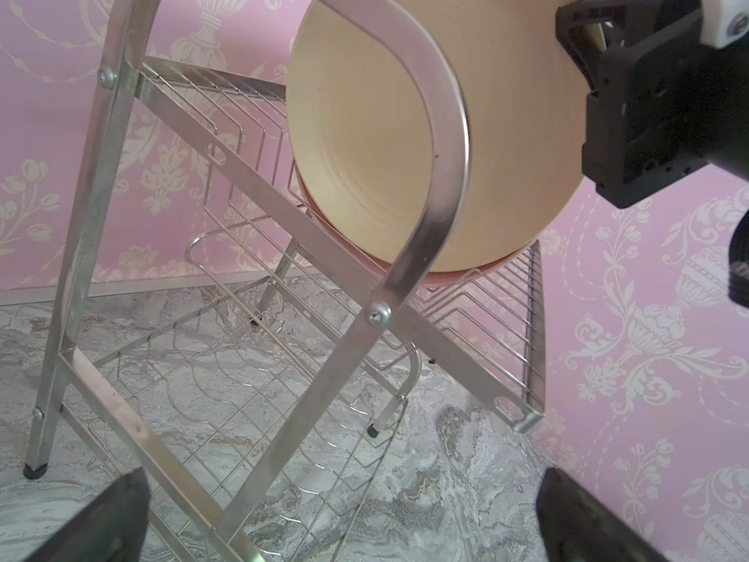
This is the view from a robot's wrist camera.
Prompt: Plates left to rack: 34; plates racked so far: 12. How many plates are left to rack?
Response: There are 34 plates left to rack.

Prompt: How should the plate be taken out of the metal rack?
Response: Grip it firmly by the rim and lift it clear of the wires without knocking it against the frame.

Prompt: How should the TCP move, along its own three axes, to reach the chrome dish rack at (147, 97), in cm? A rough figure will do.
Response: Left: 9 cm / up: 7 cm / forward: 14 cm

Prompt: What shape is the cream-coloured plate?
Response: Round

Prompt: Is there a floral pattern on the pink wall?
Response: Yes, the pink wall has a pale floral pattern.

